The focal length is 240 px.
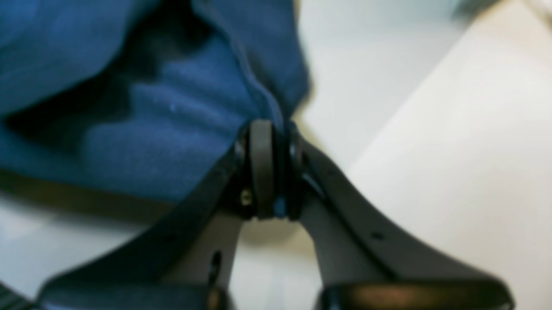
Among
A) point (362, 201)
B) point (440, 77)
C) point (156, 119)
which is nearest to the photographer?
point (362, 201)

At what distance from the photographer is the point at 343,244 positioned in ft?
0.208

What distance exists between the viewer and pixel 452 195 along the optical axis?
21.8 centimetres

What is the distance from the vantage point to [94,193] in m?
0.195

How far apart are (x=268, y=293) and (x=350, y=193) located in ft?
0.581

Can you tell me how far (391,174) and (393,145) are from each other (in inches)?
1.05

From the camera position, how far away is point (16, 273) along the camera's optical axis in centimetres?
18.9

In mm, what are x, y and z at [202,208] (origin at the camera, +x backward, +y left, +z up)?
(-67, 21, -15)

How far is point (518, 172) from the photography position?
0.224 meters

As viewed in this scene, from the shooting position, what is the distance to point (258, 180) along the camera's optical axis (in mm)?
97

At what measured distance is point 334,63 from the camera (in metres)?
0.217

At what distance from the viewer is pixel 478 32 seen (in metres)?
0.228

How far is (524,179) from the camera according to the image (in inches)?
8.81

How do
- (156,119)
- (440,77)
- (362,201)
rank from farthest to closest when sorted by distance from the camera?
1. (440,77)
2. (156,119)
3. (362,201)

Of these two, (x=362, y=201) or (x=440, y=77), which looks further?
(x=440, y=77)

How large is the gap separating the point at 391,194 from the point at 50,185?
29.2 centimetres

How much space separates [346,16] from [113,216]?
27.2 centimetres

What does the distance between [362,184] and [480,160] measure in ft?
0.387

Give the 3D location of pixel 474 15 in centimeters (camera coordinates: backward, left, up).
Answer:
(-22.8, -19.3, 13.7)

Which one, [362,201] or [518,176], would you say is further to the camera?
[518,176]

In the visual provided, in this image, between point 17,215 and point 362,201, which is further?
point 17,215

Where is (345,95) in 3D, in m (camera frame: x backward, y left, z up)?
(-0.216, -0.063, 0.054)

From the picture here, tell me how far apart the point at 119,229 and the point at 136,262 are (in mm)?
184
